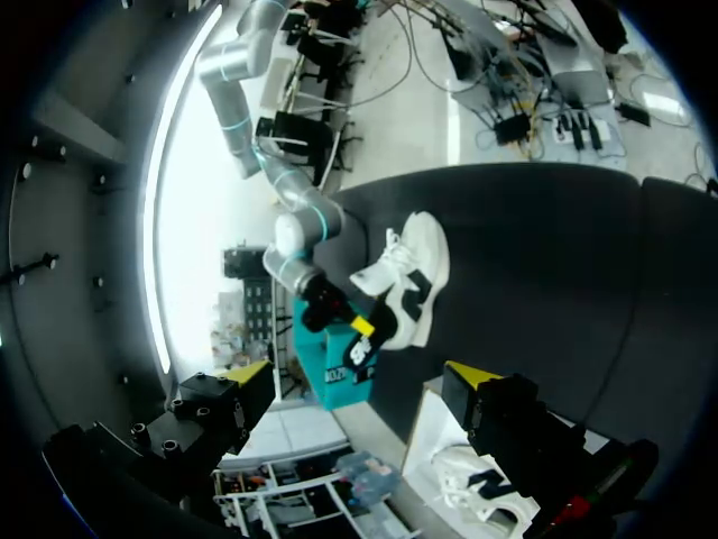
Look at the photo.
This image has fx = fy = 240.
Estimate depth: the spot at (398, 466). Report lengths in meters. 1.76 metres
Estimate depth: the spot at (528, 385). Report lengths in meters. 0.07 metres
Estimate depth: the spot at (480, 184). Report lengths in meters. 0.36 metres
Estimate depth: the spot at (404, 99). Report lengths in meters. 1.56 metres
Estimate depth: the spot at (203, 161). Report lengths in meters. 2.41 metres
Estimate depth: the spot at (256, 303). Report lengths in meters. 2.87 metres
